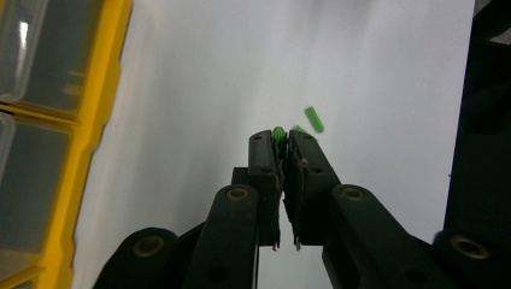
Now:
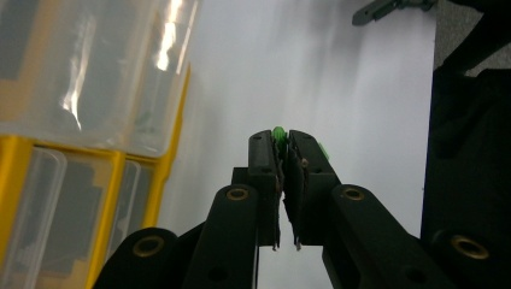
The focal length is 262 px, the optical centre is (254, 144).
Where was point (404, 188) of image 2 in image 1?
[424, 173]
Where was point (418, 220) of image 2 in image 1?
[441, 218]
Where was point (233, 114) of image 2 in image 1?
[193, 63]
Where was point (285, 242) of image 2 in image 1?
hidden
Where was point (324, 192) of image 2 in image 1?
on the gripper
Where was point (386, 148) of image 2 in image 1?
[402, 118]
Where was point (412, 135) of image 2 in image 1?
[439, 101]
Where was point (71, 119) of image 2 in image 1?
out of view
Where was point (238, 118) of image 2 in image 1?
[199, 68]
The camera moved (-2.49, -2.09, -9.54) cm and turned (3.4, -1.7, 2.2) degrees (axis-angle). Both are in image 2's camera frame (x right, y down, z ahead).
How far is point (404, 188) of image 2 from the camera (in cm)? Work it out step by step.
Same point in image 1: (424, 173)
Lens distortion: small
Without the rotation = (424, 173) rotated by (-3.4, 1.7, -2.2) degrees = (438, 183)
Shift in x = 438 − 404 = 34 px
Pixels from centre = 438 − 254 = 184 px
Depth = (focal length × move right − pixels from centre × move ahead) ÷ shift = (262 × (-2.49) − 184 × (-9.54)) ÷ 34 = (-652.38 − (-1755.36)) ÷ 34 = 1102.98 ÷ 34 = 32.4 cm
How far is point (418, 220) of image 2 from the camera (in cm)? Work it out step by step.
Same point in image 1: (441, 218)
Lens distortion: small
Without the rotation = (441, 218) rotated by (-3.4, 1.7, -2.2) degrees = (460, 229)
Shift in x = 460 − 418 = 42 px
Pixels from centre = 460 − 254 = 206 px
Depth = (focal length × move right − pixels from centre × move ahead) ÷ shift = (262 × (-2.49) − 206 × (-9.54)) ÷ 42 = (-652.38 − (-1965.24)) ÷ 42 = 1312.86 ÷ 42 = 31.3 cm
